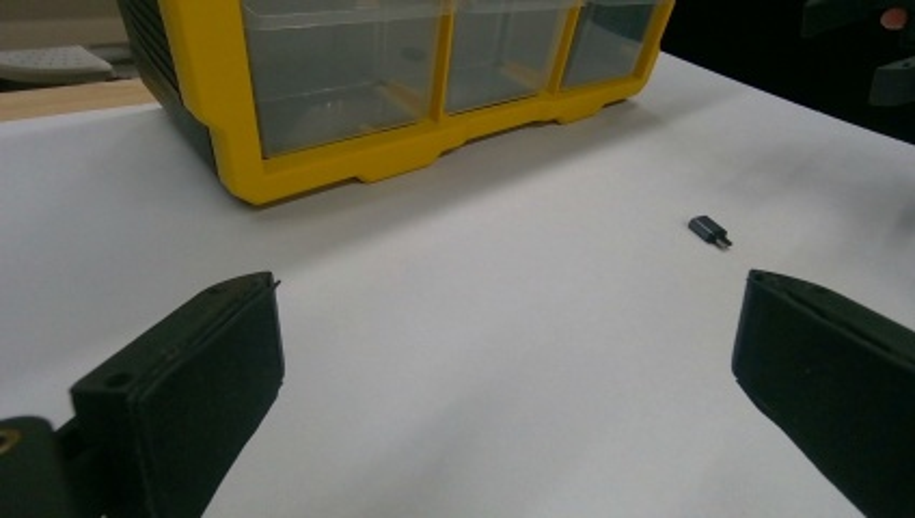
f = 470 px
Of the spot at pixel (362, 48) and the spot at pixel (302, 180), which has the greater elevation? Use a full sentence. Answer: Of the spot at pixel (362, 48) and the spot at pixel (302, 180), the spot at pixel (362, 48) is higher.
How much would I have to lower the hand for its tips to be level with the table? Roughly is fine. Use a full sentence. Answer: The tool tip's height over the table is 80 millimetres.
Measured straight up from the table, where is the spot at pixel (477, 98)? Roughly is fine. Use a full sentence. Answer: Measured up from the table, the spot at pixel (477, 98) is at 33 millimetres.
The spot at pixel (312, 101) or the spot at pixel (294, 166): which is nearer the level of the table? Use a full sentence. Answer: The one that's lower is the spot at pixel (294, 166).
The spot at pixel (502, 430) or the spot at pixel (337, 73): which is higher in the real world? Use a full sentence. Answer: Of the spot at pixel (502, 430) and the spot at pixel (337, 73), the spot at pixel (337, 73) is higher.
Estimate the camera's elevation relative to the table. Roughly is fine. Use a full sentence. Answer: The camera is 158 millimetres above the table.
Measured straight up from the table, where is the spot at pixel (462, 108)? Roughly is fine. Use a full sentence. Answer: Relative to the table, the height of the spot at pixel (462, 108) is 28 millimetres.
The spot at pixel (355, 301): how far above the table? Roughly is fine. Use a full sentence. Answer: Relative to the table, the height of the spot at pixel (355, 301) is 0 millimetres.
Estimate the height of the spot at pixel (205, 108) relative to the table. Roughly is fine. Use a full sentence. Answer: Relative to the table, the height of the spot at pixel (205, 108) is 64 millimetres.
